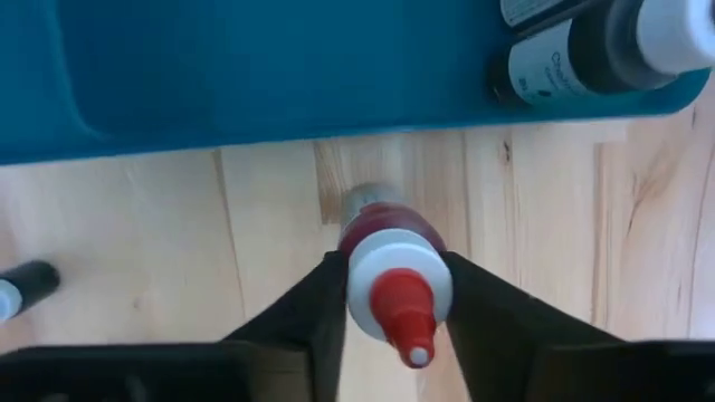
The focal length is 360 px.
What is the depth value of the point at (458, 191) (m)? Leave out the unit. 0.195
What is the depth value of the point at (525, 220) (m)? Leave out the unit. 0.204
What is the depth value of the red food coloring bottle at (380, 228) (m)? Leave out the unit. 0.113
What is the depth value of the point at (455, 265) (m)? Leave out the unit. 0.096
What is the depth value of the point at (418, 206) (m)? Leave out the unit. 0.192
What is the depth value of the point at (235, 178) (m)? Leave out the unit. 0.175
